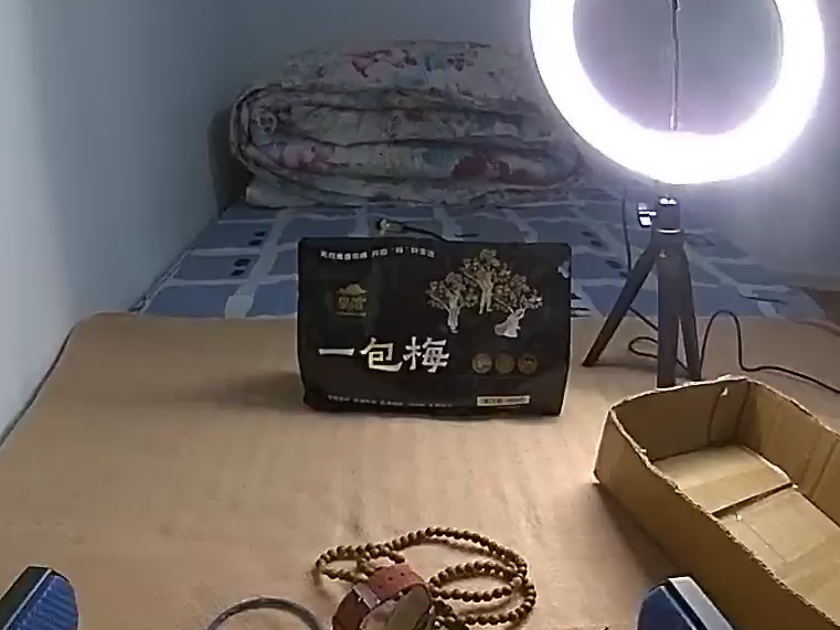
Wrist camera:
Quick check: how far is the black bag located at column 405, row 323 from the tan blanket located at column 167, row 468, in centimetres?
Just about 23.2 cm.
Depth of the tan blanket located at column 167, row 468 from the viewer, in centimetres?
Estimated at 52.4 cm.
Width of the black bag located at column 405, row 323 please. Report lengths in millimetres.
Probably around 148 mm.
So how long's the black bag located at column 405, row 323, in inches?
9.2 in end to end.
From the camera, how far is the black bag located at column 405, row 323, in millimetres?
579 mm.
